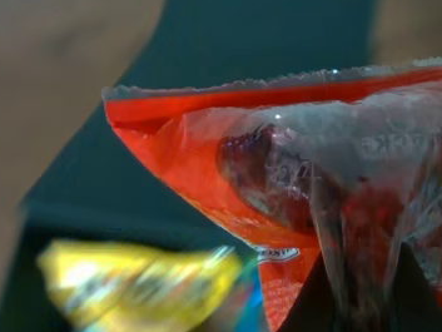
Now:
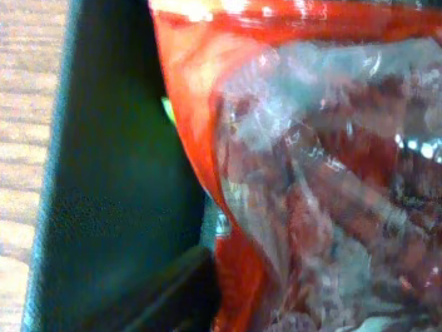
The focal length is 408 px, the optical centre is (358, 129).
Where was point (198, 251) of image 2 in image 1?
on the gripper
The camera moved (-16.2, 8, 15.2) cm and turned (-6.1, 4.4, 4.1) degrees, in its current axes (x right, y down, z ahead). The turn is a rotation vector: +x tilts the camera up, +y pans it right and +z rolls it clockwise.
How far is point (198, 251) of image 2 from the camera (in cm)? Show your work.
Same point in image 1: it moves with the camera, so can't triangulate
Depth ≈ 8.8 cm
